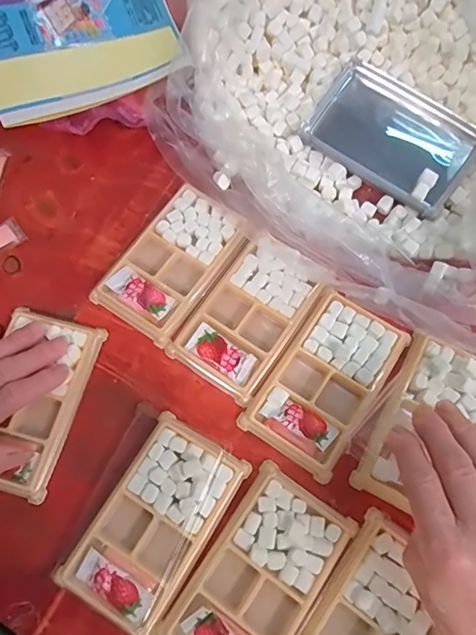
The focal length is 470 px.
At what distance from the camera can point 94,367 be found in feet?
1.25

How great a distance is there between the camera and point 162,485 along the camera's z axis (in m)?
0.34

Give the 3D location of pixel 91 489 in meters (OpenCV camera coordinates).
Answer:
(-0.111, 0.130, 0.348)

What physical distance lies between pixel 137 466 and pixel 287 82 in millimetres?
371

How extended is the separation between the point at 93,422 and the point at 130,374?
47mm

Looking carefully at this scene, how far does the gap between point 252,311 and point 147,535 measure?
0.612 feet

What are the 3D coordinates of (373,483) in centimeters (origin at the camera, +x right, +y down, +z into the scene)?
(9.9, 12.2, 34.1)

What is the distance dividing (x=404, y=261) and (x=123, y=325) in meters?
0.25

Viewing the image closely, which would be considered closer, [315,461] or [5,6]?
[315,461]

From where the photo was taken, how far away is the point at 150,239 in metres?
0.41

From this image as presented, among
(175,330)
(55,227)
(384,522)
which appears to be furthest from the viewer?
(55,227)

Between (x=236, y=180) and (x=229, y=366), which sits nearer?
(x=229, y=366)

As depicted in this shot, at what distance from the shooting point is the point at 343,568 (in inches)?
12.65

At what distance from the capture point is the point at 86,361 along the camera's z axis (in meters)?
0.38

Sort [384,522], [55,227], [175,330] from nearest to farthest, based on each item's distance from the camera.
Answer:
1. [384,522]
2. [175,330]
3. [55,227]

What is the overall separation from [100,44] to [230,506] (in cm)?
41.2

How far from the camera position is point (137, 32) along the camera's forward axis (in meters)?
0.43

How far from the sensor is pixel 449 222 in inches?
16.14

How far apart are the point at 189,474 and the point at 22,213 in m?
0.28

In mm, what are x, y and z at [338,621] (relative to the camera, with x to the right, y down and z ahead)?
(70, 210, 320)

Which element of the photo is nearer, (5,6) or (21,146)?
(5,6)

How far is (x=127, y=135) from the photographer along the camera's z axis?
1.503ft

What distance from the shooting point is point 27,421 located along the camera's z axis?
0.36 m
